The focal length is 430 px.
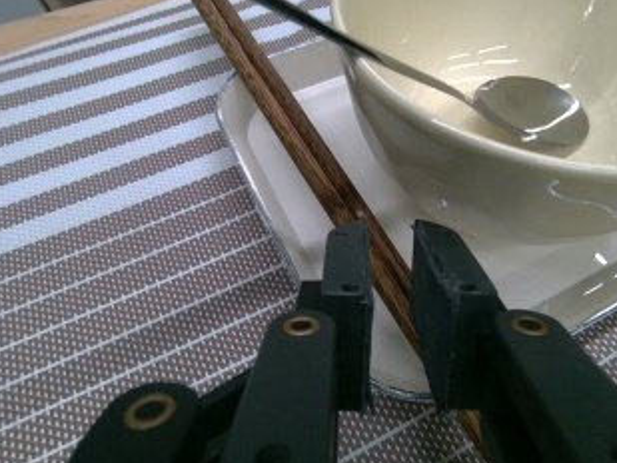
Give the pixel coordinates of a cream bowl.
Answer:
[570,152]

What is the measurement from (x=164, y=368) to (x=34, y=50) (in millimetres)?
201

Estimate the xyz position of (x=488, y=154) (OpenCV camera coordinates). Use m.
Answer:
(0.037, -0.016, 0.086)

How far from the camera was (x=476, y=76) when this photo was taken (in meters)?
0.163

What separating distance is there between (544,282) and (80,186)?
176 mm

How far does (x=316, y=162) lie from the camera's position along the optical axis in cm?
14.3

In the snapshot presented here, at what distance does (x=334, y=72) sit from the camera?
0.197 meters

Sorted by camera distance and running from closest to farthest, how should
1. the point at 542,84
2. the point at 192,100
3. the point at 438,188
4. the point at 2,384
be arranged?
the point at 438,188 < the point at 2,384 < the point at 542,84 < the point at 192,100

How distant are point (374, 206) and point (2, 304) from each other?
0.433 feet

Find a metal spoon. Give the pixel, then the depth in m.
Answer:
(528, 106), 0.156 m

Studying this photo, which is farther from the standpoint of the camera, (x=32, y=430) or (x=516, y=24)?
(x=516, y=24)

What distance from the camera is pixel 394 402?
12.4 centimetres

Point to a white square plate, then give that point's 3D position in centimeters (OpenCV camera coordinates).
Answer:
(254, 168), at (-2.0, -2.4, 16.7)

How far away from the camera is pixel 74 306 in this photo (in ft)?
0.495

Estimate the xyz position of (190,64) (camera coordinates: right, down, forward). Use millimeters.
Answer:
(-56, -81, 214)

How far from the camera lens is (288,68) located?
7.48 inches

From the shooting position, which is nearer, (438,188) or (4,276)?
(438,188)

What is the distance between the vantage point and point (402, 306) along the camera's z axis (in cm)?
10.7

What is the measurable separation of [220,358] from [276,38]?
0.160 metres

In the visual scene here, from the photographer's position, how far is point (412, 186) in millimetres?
124
